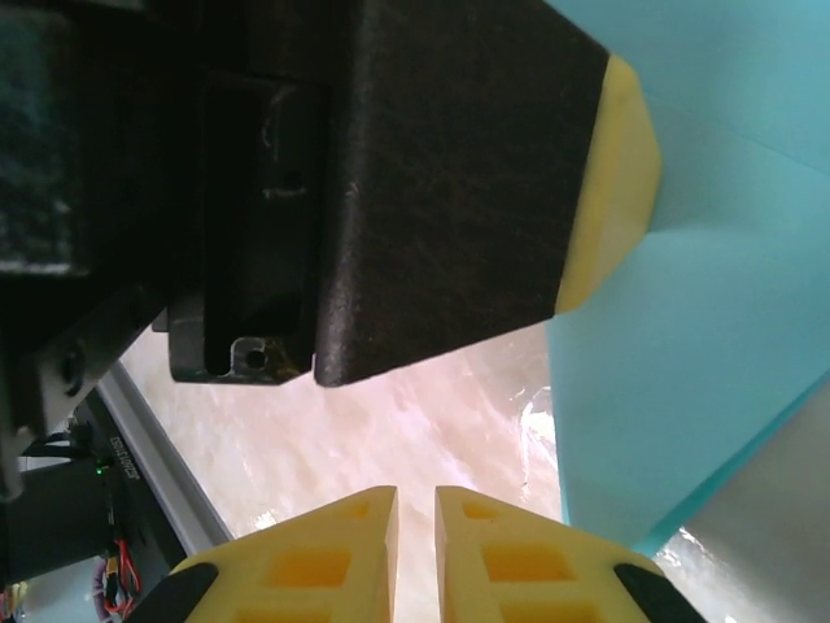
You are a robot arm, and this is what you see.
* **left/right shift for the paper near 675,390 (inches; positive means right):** +2.0
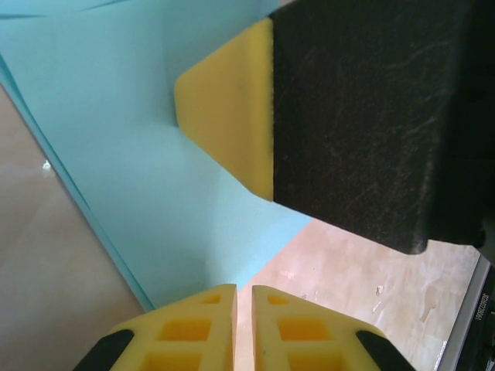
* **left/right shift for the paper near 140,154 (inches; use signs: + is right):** -1.1
